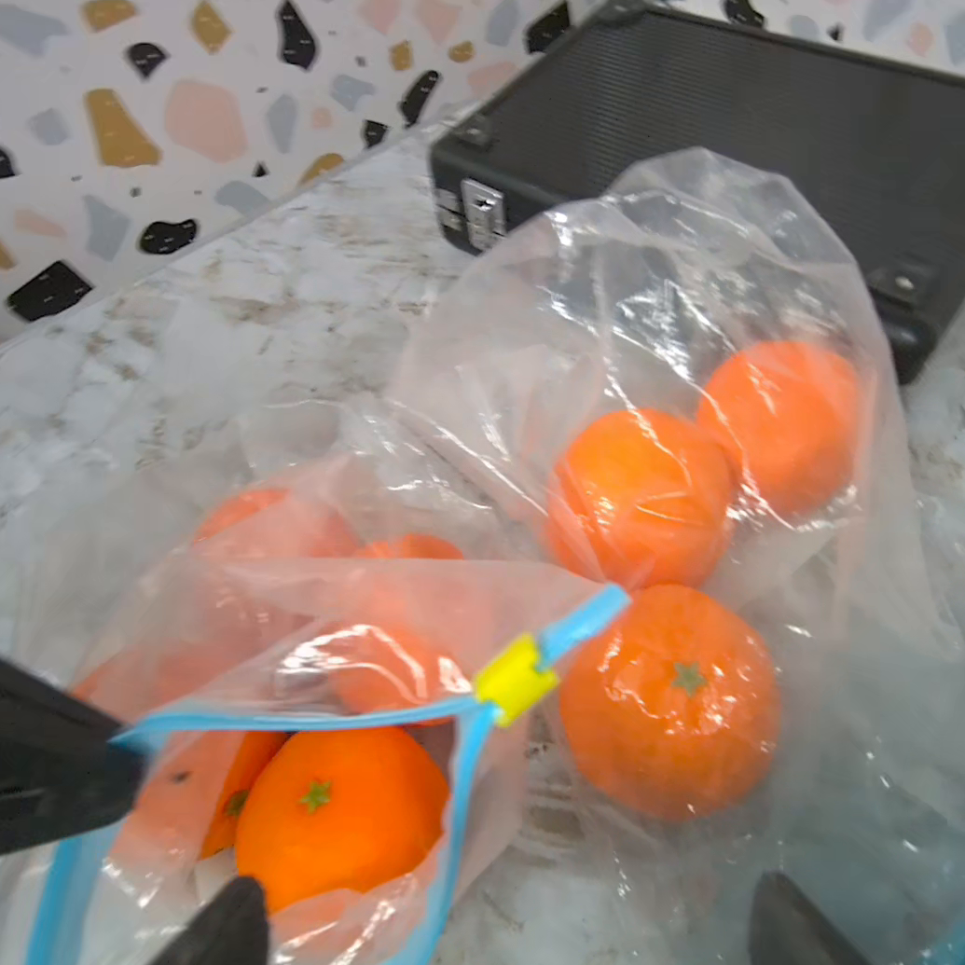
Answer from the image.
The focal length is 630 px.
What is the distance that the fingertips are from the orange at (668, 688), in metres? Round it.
0.12

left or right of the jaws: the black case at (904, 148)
right

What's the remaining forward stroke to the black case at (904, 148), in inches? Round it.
13

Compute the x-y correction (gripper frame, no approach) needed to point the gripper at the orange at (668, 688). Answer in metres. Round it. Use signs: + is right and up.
(0.05, -0.04)

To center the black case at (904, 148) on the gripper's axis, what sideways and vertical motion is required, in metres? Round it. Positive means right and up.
(0.21, 0.12)

